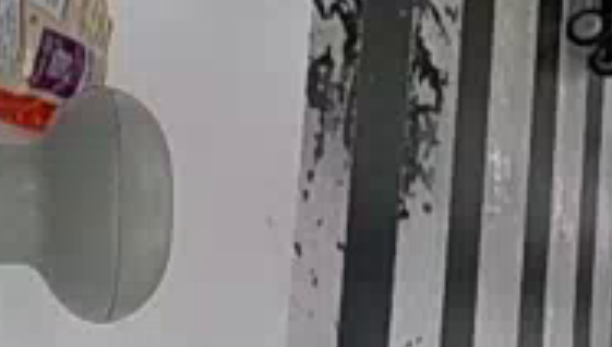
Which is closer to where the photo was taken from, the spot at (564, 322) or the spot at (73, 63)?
spot at (73, 63)

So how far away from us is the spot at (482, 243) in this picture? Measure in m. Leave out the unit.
3.0

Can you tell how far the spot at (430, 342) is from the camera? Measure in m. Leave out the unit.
2.6

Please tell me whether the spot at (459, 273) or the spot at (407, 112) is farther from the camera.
spot at (459, 273)

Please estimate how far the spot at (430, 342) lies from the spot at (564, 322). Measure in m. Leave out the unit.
1.7

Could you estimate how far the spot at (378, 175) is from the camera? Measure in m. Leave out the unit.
2.3

